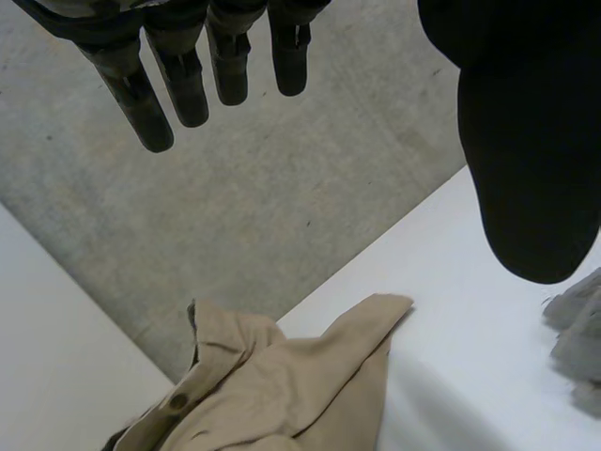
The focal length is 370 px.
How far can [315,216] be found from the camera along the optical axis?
2.135ft

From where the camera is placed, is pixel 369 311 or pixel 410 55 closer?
pixel 369 311

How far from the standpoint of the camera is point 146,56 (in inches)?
22.95

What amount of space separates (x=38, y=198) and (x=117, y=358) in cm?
28.6

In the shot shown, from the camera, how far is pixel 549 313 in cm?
26.4

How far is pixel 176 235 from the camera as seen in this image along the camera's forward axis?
2.041ft

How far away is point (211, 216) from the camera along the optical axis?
2.055 ft

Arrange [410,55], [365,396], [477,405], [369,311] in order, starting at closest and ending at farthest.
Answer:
[477,405] < [365,396] < [369,311] < [410,55]

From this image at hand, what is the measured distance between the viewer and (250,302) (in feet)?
2.137

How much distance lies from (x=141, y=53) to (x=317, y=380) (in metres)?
0.553

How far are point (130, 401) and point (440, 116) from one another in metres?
0.697

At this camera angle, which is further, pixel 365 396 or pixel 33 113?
pixel 33 113

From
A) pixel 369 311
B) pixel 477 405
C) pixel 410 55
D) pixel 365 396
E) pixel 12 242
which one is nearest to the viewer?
pixel 477 405

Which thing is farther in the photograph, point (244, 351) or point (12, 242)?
point (12, 242)

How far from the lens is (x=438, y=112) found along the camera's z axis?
2.169ft

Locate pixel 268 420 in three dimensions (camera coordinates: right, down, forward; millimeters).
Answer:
(-30, 174, 333)

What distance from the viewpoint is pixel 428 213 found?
0.594 meters

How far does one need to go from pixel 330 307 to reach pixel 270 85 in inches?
14.74

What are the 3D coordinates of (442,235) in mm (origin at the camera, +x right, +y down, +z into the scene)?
(187, 9, 488)

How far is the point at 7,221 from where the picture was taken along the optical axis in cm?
56.0

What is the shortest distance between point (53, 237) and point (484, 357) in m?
0.635

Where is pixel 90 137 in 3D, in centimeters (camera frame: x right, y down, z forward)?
(-33.8, -14.6, 58.7)

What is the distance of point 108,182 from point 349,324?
1.499ft
